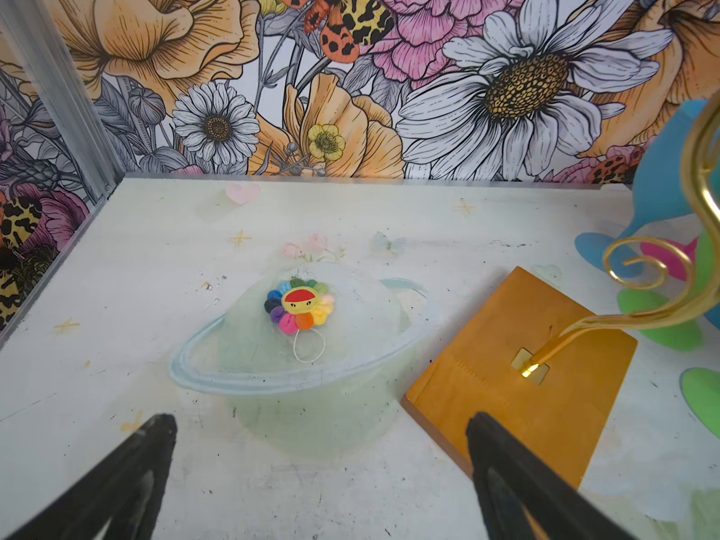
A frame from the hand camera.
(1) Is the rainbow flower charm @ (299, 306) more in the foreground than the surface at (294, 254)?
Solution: Yep.
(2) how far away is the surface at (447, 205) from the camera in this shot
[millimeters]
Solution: ~472 mm.
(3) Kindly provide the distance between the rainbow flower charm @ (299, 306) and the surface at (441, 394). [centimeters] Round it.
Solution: ~15 cm.
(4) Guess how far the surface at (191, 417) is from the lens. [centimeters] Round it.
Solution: ~24 cm.
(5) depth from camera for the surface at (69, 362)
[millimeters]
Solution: ~250 mm.
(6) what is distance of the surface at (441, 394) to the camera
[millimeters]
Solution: ~267 mm.
